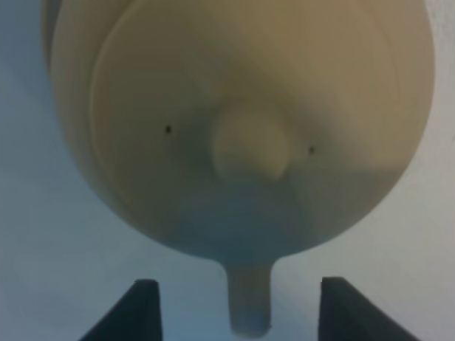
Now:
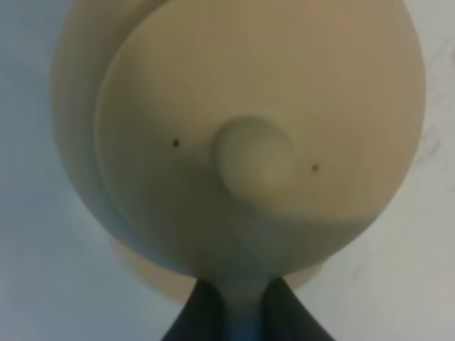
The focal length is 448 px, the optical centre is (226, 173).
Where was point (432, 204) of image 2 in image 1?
out of view
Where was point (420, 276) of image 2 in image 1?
out of view
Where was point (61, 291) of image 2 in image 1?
[7, 194]
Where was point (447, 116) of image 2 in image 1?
out of view
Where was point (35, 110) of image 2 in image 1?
out of view
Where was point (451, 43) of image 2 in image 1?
out of view
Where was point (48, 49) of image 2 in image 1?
out of view
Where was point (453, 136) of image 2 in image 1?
out of view
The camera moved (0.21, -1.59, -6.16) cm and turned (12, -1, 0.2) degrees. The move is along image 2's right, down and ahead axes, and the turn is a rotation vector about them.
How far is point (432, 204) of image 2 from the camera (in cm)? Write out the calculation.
In image 1: out of view, so can't triangulate
Depth by eye ≈ 22.5 cm
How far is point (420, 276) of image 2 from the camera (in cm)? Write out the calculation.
In image 1: out of view, so can't triangulate
Depth by eye ≈ 23.6 cm
